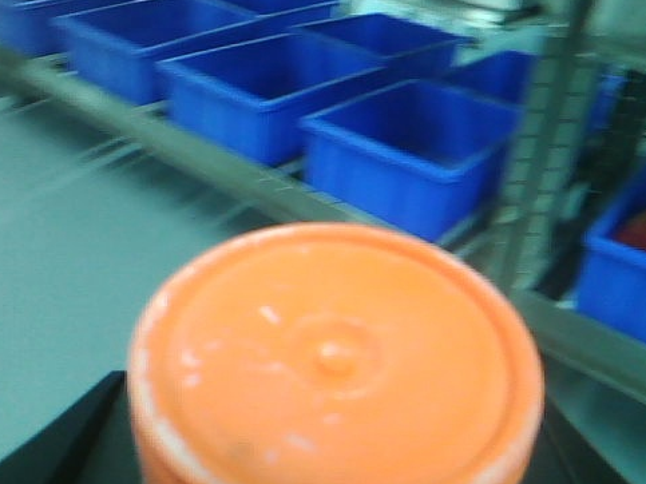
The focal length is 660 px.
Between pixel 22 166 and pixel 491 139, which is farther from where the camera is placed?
pixel 22 166

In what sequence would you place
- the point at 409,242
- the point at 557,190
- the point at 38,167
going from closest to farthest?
the point at 409,242 → the point at 557,190 → the point at 38,167

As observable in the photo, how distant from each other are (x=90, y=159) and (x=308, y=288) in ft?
7.019

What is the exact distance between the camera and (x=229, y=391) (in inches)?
3.25

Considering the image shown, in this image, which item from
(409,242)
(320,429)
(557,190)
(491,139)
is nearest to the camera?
(320,429)

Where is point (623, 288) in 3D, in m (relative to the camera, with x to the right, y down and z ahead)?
(0.503, 0.077, 1.122)

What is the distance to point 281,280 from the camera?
95 mm

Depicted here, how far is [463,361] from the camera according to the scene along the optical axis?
8.7 cm

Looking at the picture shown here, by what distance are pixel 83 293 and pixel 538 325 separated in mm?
1077

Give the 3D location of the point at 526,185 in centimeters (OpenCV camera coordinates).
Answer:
(37.7, -10.6, 123.1)

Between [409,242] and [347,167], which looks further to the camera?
[347,167]

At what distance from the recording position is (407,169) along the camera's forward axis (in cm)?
123.2

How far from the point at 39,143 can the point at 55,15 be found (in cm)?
52.0

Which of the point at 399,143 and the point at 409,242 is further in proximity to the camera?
the point at 399,143

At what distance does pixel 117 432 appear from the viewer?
10.0cm

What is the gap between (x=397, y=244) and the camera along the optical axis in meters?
0.103

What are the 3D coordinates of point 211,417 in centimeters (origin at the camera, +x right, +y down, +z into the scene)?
(-1.3, 2.1, 8.0)

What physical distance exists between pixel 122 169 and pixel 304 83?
2.222ft

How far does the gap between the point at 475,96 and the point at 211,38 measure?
68.6 centimetres

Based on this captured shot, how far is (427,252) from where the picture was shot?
0.101 meters

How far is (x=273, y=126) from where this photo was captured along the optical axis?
1.412 meters

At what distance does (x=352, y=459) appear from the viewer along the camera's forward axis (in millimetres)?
77

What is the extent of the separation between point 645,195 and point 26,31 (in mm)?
1603
